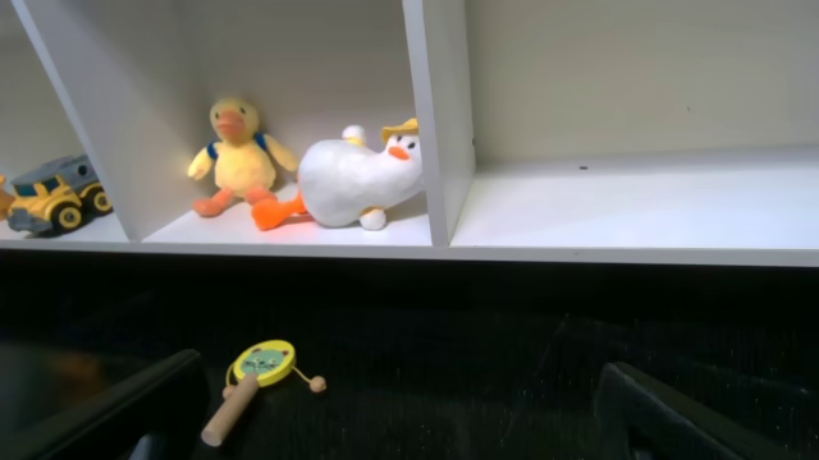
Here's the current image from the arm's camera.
How far should the end effector advance along its axis to be level with the rattle at pixel (x=262, y=366), in inches? Number only.

6.9

teleop check: sideways distance from claw to the rattle at pixel (x=262, y=366), in inches?

4.8 left

How far ahead of the fingertips, along the approach axis, is the wooden handle at pixel (x=218, y=429), in inches? Number only.

4.4

Gripper needs to go left or right to reach the wooden handle at pixel (x=218, y=429)?

left

Distance from the jaw tips to the yellow duck plush at pixel (x=246, y=171) along the approach axis, in inches? Number only.

14.1

In the wrist cam, what up/down offset separates the end effector's pointing axis from the wooden handle at pixel (x=218, y=429), in inches?

7.1 down

The gripper must shift which way to line up with the white goose plush at pixel (x=356, y=180), left or right?

left

Going by the picture from the wrist, should the gripper shift up or shift down to point at the rattle at pixel (x=262, y=366)?

down

